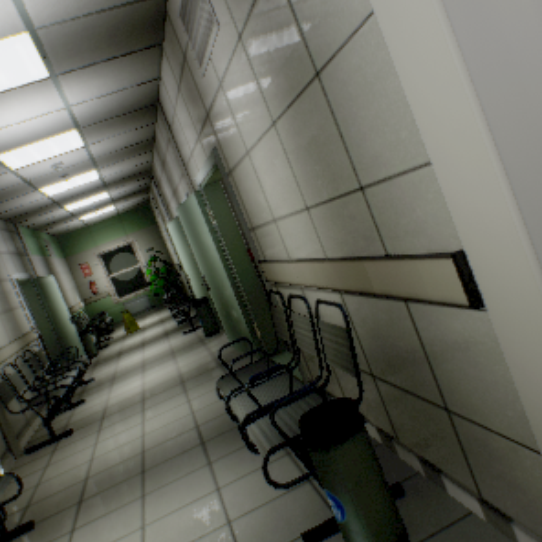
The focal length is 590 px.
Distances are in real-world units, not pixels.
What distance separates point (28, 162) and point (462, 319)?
696cm

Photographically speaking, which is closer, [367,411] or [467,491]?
[467,491]

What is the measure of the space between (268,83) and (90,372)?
939cm

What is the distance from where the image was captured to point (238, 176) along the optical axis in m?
4.45

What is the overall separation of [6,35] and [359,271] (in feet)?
9.94

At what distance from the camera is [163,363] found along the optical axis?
908 centimetres

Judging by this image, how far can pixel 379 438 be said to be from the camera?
11.5 ft

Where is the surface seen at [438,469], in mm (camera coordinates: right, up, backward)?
(793, -928, -2790)

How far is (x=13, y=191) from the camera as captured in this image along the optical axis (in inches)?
357

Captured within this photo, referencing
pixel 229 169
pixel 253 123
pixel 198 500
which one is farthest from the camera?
pixel 229 169

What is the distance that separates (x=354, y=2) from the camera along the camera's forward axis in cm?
180

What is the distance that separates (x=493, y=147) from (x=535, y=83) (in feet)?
0.68

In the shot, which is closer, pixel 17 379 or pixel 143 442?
pixel 143 442

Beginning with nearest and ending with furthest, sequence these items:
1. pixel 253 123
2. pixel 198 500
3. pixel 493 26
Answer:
pixel 493 26, pixel 253 123, pixel 198 500

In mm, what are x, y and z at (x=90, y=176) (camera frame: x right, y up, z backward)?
(-3151, 1680, -10304)

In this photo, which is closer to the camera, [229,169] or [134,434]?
[229,169]

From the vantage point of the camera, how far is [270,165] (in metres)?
3.49

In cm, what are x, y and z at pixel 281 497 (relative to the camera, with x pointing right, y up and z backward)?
(6, -127, -339)

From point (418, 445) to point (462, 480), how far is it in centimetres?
39

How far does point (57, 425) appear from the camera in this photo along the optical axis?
7696 millimetres

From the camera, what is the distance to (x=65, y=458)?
6.01 m

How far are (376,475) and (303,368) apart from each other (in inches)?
98.5

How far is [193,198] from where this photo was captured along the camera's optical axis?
662 centimetres
